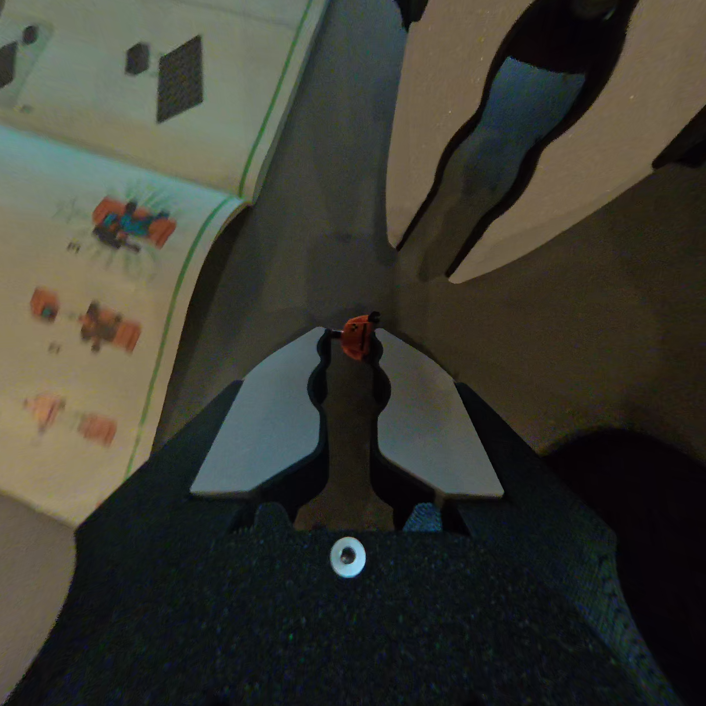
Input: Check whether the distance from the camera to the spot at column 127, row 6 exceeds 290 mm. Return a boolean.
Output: false
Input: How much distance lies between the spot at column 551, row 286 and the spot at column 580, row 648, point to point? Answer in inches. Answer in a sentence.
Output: The distance from the spot at column 551, row 286 to the spot at column 580, row 648 is 6.0 in.
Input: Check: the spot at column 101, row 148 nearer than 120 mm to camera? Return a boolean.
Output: false
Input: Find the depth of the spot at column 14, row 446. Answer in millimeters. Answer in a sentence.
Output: The z-distance from the camera to the spot at column 14, row 446 is 152 mm.
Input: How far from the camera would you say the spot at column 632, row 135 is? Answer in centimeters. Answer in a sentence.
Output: The range from the camera to the spot at column 632, row 135 is 7.2 cm.
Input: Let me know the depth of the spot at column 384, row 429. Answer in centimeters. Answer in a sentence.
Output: The spot at column 384, row 429 is at a depth of 7.8 cm.
